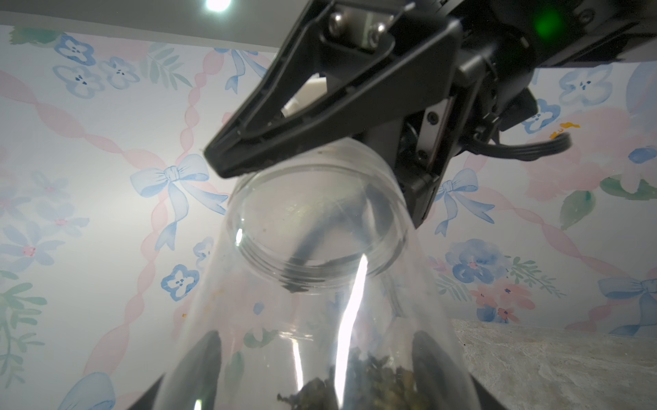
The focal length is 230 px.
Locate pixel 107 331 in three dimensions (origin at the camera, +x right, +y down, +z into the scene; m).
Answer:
(-0.350, 0.185, 0.370)

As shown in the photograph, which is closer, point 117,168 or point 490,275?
point 117,168

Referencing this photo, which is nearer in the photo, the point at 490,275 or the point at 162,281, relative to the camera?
the point at 162,281

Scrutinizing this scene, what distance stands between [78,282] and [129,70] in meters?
0.388

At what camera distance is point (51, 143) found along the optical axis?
375 mm

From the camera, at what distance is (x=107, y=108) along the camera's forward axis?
433 mm

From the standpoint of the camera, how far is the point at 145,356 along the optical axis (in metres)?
0.391

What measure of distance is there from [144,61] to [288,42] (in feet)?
1.973

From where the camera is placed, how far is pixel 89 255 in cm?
37.7

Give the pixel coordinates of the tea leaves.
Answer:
(373,386)

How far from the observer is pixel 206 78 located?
573 millimetres

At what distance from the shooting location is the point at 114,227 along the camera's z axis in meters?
0.406

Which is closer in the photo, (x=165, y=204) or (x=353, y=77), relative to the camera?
(x=353, y=77)

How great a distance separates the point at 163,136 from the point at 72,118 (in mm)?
131

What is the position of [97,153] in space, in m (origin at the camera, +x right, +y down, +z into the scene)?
(-0.406, -0.095, 0.411)

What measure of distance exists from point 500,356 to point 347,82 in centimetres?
70.1

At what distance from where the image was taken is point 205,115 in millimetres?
551

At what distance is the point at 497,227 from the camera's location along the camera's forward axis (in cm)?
60.0
